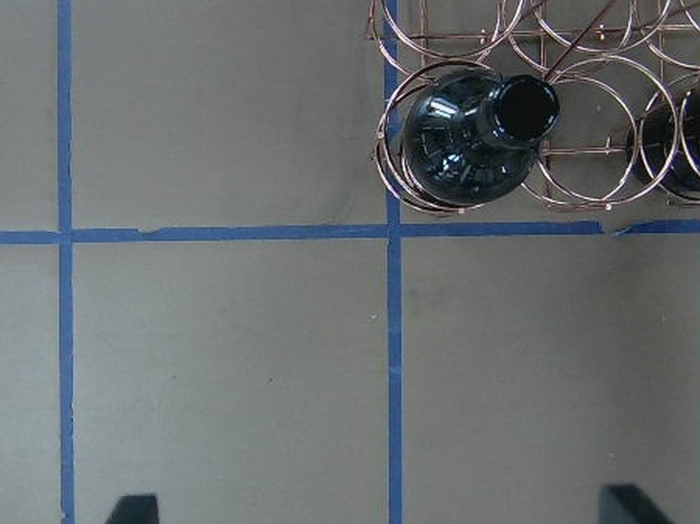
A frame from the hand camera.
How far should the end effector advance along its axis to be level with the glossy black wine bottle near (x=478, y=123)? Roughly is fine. 0.15 m
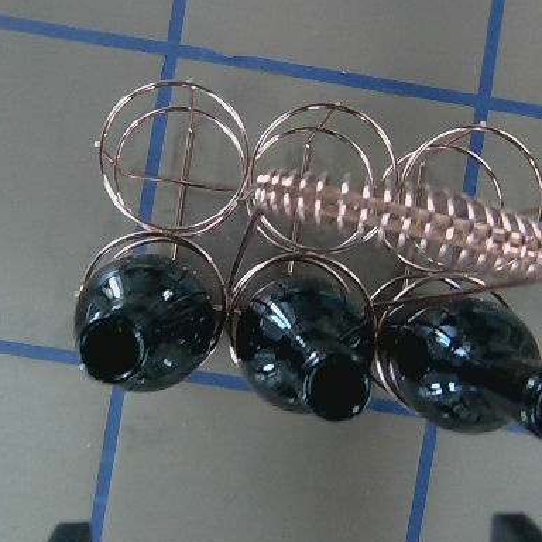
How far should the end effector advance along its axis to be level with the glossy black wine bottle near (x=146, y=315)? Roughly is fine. 0.09 m
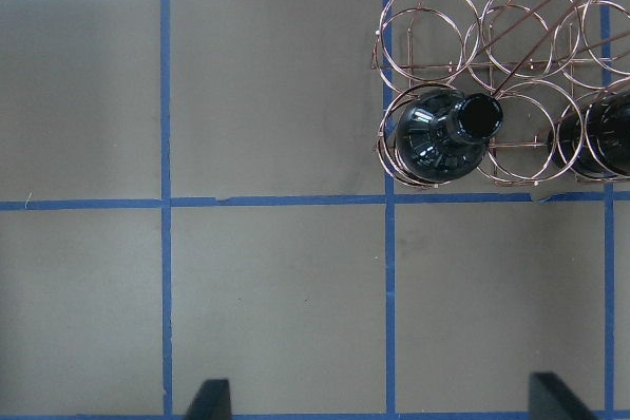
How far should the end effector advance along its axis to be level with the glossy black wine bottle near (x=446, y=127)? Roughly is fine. 0.16 m
